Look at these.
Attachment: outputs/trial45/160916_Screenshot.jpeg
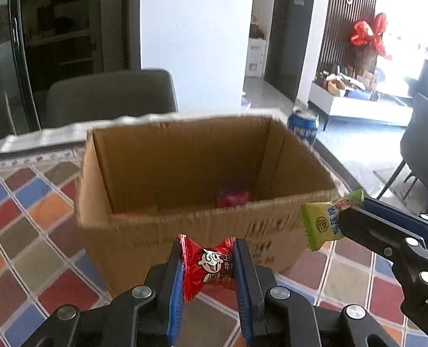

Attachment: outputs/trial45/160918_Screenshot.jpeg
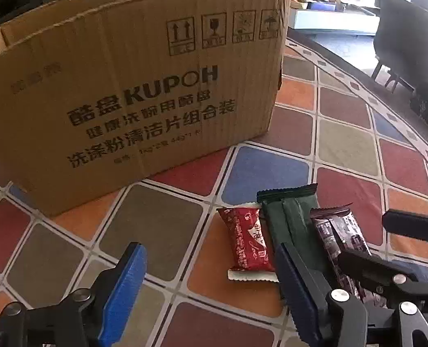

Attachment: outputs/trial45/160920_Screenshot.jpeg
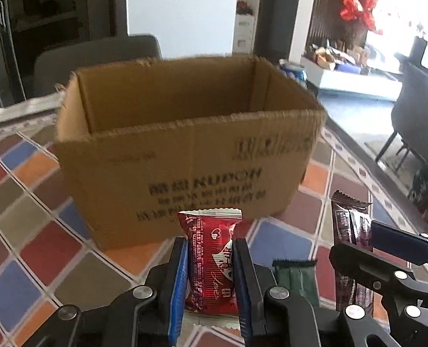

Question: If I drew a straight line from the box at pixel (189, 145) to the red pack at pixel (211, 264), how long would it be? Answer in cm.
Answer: My estimate is 9.8 cm.

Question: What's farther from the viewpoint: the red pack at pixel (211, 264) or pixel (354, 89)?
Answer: I think pixel (354, 89).

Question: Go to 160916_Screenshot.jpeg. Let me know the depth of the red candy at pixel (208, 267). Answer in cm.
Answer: The camera is 11.0 cm from the red candy at pixel (208, 267).

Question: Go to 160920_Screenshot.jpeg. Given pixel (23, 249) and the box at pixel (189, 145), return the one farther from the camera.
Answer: I'd go with pixel (23, 249).

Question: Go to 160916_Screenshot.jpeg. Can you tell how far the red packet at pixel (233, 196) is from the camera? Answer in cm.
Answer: Estimated at 36.5 cm.

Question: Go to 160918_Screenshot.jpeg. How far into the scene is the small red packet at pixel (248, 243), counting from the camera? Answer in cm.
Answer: The depth is 15.8 cm.

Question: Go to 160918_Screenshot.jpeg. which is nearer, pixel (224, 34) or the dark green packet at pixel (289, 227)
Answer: Pixel (224, 34) is closer.

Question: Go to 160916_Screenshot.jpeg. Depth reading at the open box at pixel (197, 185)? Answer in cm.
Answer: It's roughly 35.5 cm from the lens.

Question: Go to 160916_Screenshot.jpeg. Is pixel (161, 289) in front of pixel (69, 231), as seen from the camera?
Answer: yes

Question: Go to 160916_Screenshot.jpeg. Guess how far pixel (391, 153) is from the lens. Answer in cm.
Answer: That's 210.0 cm.

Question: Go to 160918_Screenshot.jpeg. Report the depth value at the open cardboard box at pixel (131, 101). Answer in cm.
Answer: Its depth is about 14.9 cm.

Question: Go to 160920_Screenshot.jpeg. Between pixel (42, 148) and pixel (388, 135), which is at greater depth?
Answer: Pixel (388, 135) is further away.

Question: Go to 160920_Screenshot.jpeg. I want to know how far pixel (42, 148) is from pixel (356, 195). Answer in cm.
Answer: Close to 53.4 cm.

